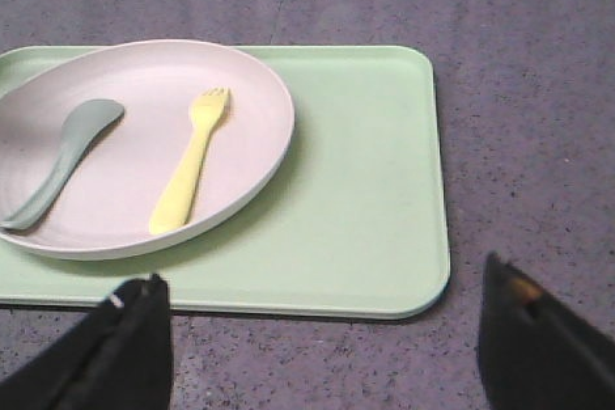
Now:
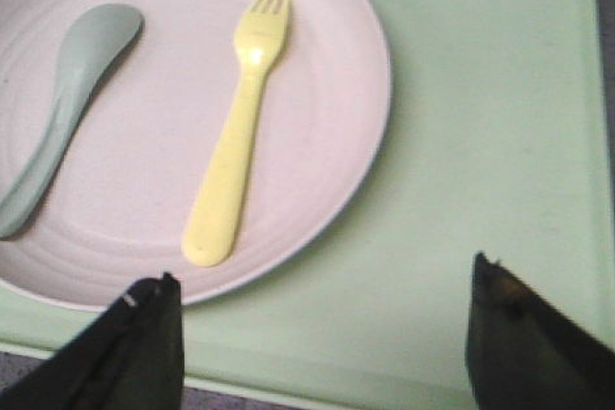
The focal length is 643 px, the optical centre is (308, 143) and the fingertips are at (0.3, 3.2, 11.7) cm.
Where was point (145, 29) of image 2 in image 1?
[126, 113]
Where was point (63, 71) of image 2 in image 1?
[65, 137]
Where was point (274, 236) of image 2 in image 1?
[214, 214]
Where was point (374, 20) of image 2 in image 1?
[287, 94]
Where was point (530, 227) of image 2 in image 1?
[391, 203]
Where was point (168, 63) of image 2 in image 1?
[141, 130]
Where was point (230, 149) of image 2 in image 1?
[184, 172]
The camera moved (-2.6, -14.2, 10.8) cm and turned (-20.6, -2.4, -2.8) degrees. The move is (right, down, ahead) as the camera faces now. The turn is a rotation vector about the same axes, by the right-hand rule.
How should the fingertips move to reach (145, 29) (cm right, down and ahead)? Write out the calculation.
Same point in image 1: (126, 113)
Lens distortion: small
Without the rotation = (126, 113) rotated by (20.6, 2.4, 2.8) degrees = (148, -141)
Disparity in y = -141 - 29 = -170 px
Pixels from centre = -141 - 143 = -284 px
Depth = (focal length * move down - pixels from centre * move ahead) / disparity = (643 * (-14.2) - (-284) * 10.8) / (-170) = (-9130.6 - (-3067.2)) / (-170) = -6063.4 / (-170) = 35.7 cm
Right of the camera = (x - centre x) * depth / focal length = (145 - 308) * 35.7 / 643 = -9.0 cm
Down from the camera = (y - centre y) * depth / focal length = (29 - 143) * 35.7 / 643 = -6.3 cm
From the fingertips = (right, down, depth) - fingertips = (-9.0, -6.3, 35.7) - (0.3, 3.2, 11.7) = (-9.3, -9.5, 24.0) cm
Is that point where the fingertips would close? no
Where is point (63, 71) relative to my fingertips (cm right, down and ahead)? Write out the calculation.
Same point in image 1: (65, 137)
Lens distortion: small
Without the rotation = (65, 137) rotated by (20.6, 2.4, 2.8) degrees = (85, -116)
Disparity in y = -116 - 71 = -187 px
Pixels from centre = -116 - 143 = -259 px
Depth = (focal length * move down - pixels from centre * move ahead) / disparity = (643 * (-14.2) - (-259) * 10.8) / (-187) = (-9130.6 - (-2797.2)) / (-187) = -6333.4 / (-187) = 33.9 cm
Right of the camera = (x - centre x) * depth / focal length = (63 - 308) * 33.9 / 643 = -12.9 cm
Down from the camera = (y - centre y) * depth / focal length = (71 - 143) * 33.9 / 643 = -3.8 cm
From the fingertips = (right, down, depth) - fingertips = (-12.9, -3.8, 33.9) - (0.3, 3.2, 11.7) = (-13.2, -7.0, 22.2) cm
Is that point where the fingertips would close? no
